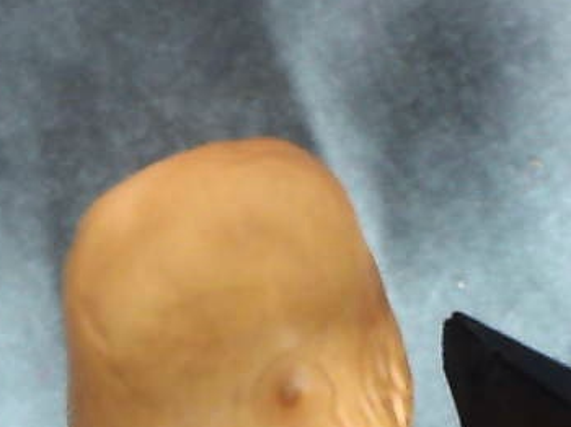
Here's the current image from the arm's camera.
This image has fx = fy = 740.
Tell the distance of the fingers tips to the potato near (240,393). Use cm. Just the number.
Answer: 3.3
